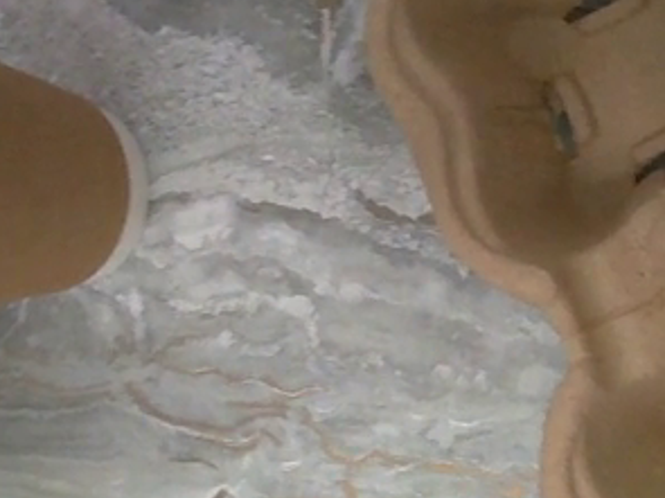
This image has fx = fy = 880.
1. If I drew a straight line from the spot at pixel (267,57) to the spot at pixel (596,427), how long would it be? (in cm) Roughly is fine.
16
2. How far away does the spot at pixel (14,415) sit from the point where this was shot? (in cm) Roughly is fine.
33
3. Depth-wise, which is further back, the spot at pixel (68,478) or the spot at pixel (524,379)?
spot at pixel (68,478)
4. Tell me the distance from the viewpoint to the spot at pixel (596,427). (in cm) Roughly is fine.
19
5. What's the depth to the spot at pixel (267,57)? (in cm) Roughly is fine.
28
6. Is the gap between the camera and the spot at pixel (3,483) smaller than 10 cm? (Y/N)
N.
